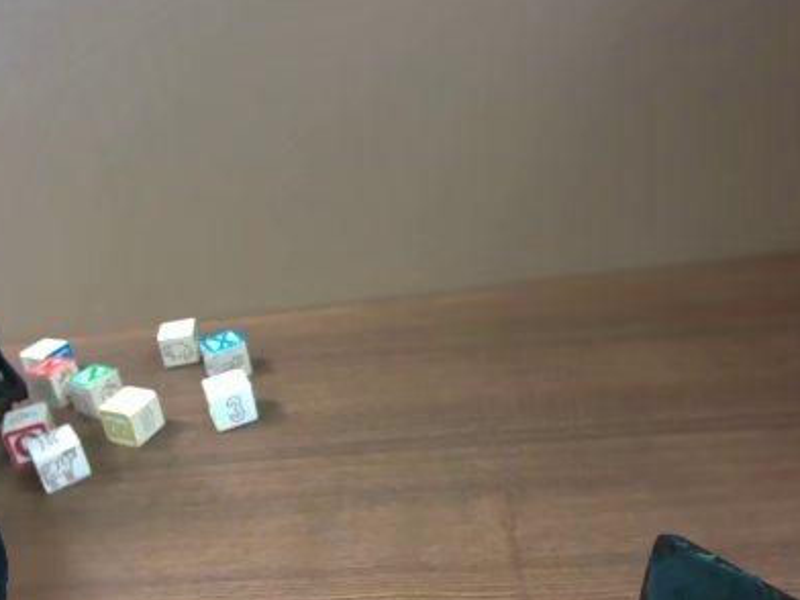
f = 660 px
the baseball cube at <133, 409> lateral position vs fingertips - Left: 13.5cm
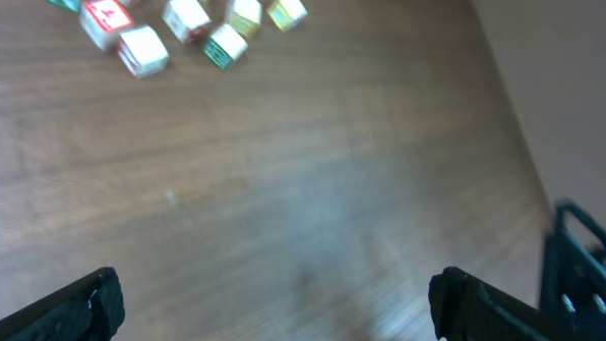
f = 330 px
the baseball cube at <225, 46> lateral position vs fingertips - Left: 5.9cm
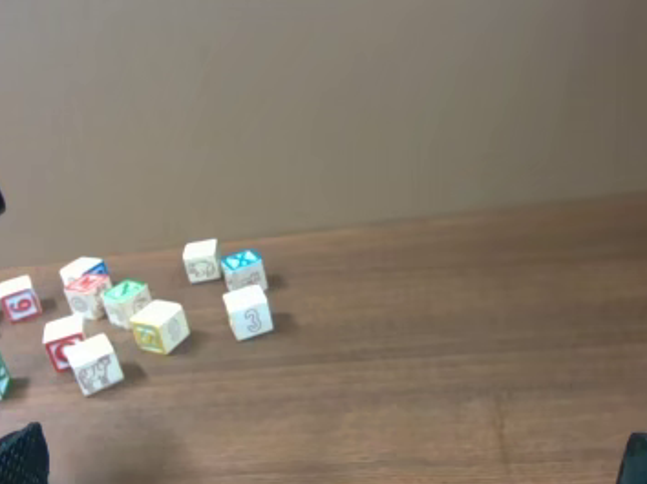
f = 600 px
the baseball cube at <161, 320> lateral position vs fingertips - Left: 13.5cm
